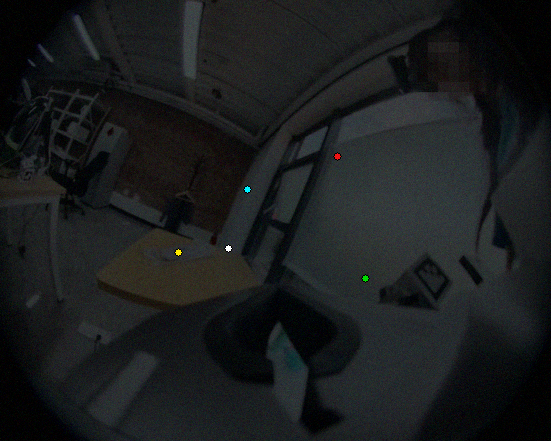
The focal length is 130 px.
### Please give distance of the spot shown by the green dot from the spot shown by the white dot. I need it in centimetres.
171 centimeters

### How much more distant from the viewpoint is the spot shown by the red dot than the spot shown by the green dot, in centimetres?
51 centimeters

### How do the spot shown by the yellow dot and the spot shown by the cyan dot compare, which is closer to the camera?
the spot shown by the yellow dot

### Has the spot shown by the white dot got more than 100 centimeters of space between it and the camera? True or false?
true

